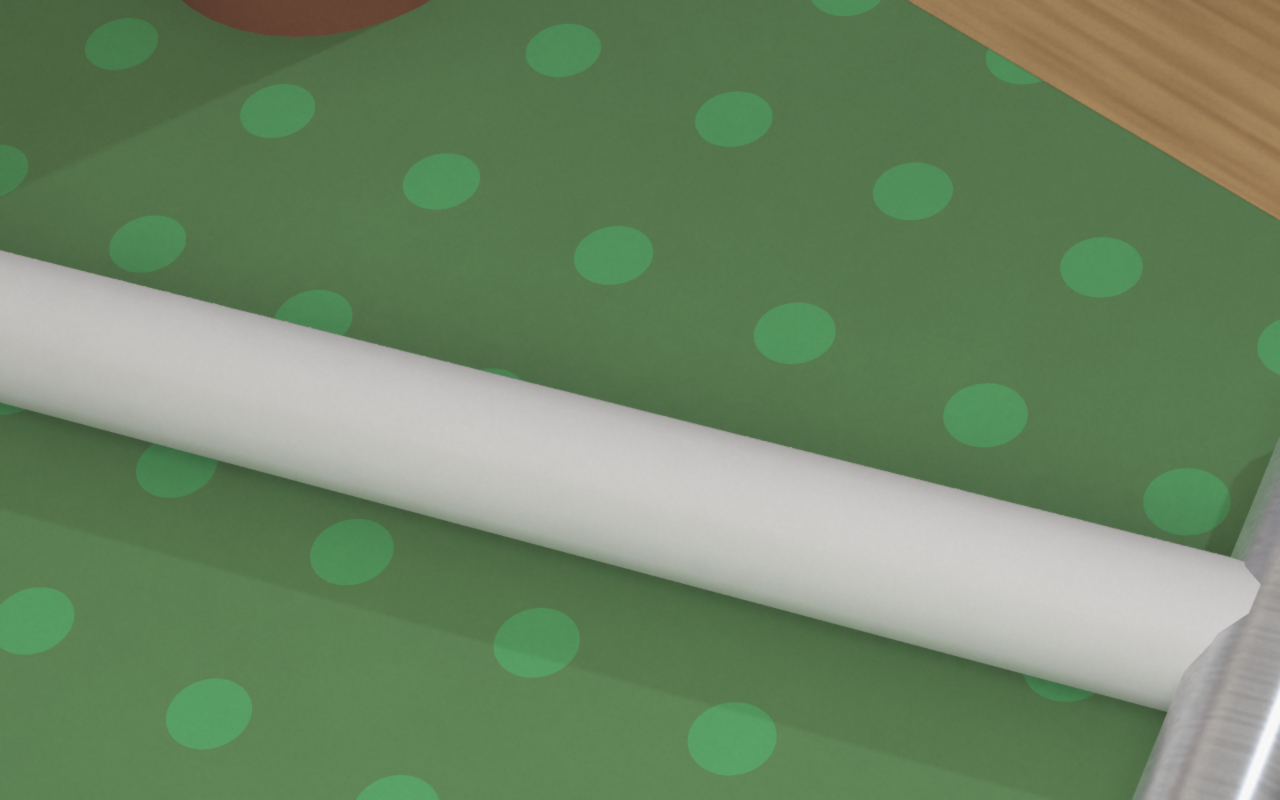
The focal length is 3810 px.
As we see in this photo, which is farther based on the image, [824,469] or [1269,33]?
[1269,33]

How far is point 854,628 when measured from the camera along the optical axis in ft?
1.908

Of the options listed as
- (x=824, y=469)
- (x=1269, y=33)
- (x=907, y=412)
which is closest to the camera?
(x=824, y=469)

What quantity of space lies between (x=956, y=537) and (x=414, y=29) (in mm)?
176

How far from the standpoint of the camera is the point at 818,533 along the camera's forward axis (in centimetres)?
57.5

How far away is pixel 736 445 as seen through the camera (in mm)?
587

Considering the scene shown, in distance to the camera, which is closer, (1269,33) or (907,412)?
(907,412)

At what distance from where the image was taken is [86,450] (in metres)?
0.635

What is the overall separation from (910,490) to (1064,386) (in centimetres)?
5.3

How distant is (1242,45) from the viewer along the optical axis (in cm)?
66.5

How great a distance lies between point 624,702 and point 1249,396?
0.374 ft

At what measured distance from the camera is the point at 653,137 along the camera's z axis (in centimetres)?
66.7

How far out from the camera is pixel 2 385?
0.627 m

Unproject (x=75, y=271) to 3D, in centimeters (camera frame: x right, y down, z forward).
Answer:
(-9.3, -2.1, 63.0)

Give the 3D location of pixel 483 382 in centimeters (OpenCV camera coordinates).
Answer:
(-2.5, -0.3, 60.1)

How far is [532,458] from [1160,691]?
0.104 metres

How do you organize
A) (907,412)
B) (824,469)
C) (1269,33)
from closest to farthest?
1. (824,469)
2. (907,412)
3. (1269,33)

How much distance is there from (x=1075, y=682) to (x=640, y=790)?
68mm

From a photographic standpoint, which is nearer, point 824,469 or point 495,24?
point 824,469

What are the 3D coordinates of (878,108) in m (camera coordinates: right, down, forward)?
(0.042, -0.051, 0.666)

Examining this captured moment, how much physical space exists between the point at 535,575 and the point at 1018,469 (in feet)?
0.259

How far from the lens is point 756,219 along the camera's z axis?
2.137ft

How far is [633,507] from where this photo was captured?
0.585 metres
